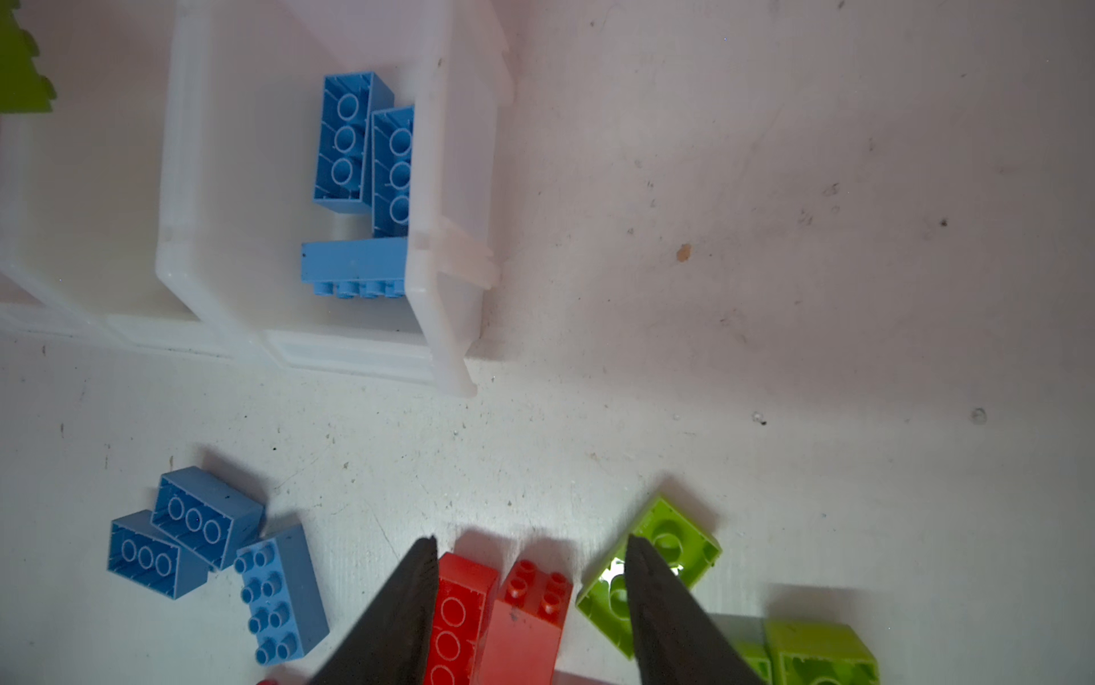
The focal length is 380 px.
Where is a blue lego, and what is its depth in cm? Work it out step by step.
Position in the image: (150, 560)
Edge pixels: (111, 532), (207, 576)
Size in the image = sqrt((207 - 111)^2 + (576 - 532)^2) = 106 px
True size ≈ 7.1 cm
Depth = focal length * true size / size in the image = 380 * 7.1 / 106 = 25.5 cm
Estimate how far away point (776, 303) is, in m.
0.170
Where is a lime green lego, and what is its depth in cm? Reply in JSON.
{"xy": [819, 652], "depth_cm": 14.7}
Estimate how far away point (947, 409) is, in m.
0.153
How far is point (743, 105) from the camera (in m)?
0.175
